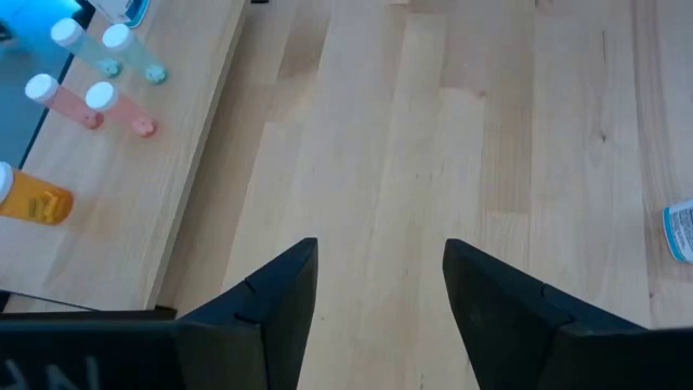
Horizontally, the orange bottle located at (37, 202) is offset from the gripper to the left.
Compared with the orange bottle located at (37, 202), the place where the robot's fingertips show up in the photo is lower.
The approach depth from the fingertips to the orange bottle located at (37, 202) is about 0.20m.
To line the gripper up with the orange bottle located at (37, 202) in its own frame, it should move 0.30m left and 0.06m down.
